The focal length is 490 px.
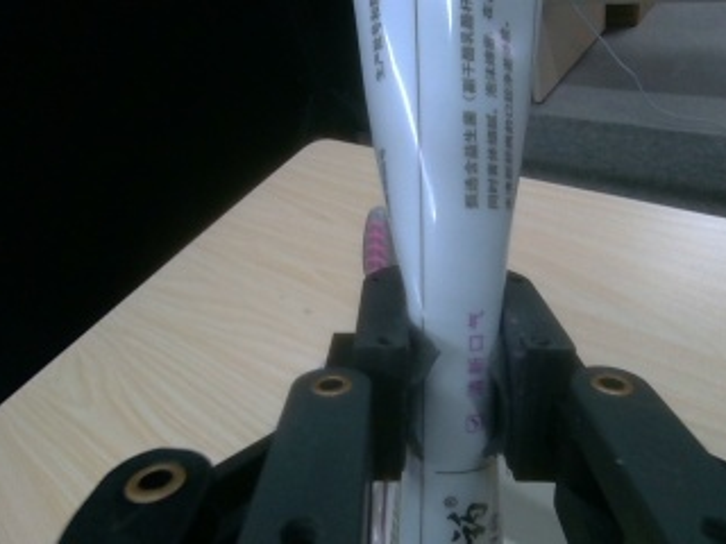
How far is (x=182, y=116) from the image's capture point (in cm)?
102.3

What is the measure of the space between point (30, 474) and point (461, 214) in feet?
1.37

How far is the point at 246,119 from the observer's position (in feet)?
3.85

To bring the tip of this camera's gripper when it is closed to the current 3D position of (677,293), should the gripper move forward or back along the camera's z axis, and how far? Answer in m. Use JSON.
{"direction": "forward", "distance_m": 0.194}

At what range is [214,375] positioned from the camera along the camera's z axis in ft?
1.24

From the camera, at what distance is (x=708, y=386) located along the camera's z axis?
0.856 feet

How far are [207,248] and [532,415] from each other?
1.511 feet

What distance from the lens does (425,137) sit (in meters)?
0.07

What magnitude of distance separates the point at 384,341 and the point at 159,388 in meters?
0.36

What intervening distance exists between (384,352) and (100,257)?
3.248ft

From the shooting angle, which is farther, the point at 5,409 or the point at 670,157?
the point at 670,157

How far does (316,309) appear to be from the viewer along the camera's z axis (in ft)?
1.29

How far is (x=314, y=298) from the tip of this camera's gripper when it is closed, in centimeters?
29.7

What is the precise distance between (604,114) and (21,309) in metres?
1.60

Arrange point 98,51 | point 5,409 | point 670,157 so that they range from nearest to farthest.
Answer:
point 5,409
point 98,51
point 670,157

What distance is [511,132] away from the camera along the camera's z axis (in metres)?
0.08

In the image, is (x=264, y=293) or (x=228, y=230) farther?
(x=228, y=230)

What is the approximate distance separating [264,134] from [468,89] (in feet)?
4.02

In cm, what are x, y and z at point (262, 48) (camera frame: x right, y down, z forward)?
(-23.5, -52.6, 117.3)

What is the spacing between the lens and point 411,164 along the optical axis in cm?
7.6

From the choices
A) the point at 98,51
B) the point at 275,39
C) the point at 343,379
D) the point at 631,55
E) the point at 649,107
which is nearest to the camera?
the point at 343,379

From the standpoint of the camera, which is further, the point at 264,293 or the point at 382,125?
the point at 264,293

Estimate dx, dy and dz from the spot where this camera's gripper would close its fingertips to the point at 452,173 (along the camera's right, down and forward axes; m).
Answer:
(-0.003, -0.022, -0.036)

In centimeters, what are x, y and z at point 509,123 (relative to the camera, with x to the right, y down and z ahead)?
(2.3, -2.3, 7.6)

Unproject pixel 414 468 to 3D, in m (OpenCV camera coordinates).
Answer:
(0.009, 0.036, 0.089)

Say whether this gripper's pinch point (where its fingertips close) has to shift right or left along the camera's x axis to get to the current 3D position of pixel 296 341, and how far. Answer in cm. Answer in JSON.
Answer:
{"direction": "left", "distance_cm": 6.6}

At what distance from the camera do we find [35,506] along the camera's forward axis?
348 mm
